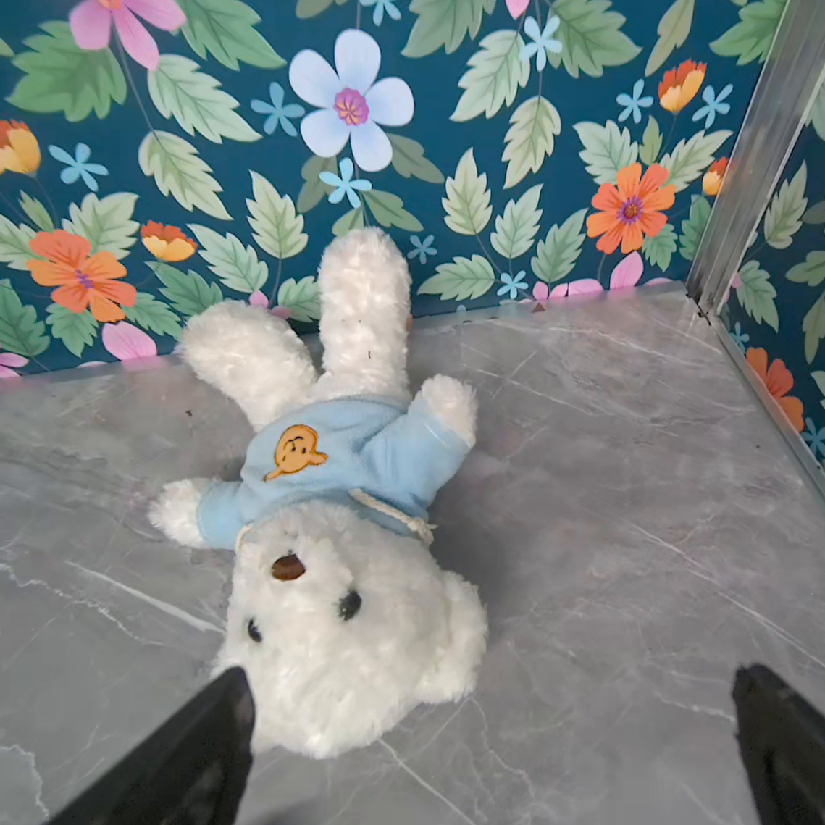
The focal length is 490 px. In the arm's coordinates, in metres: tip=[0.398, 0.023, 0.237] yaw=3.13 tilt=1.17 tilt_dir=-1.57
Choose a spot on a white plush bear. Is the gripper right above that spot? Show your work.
White plush bear: at (351, 632)
Where the gripper would land: (497, 801)
Offset right in the picture ≈ -0.069 m
Offset up in the picture ≈ 0.054 m
Picture right, in the arm's axes = (cos(yaw), sin(yaw)) = (cos(3.13), sin(3.13)) = (-1.000, 0.012)
Picture up, in the arm's axes = (-sin(yaw), cos(yaw)) = (-0.012, -1.000)
Move = offset right · picture right + offset up · picture up = -0.069 · (-1.000, 0.012) + 0.054 · (-0.012, -1.000) = (0.068, -0.055) m
Goal = tip + move = (0.398, 0.023) + (0.068, -0.055) = (0.466, -0.032) m
Distance to move = √(0.068² + (-0.055)²) = 0.087 m
Lined up (within 0.02 m)? 0.087 ≥ 0.02, so no
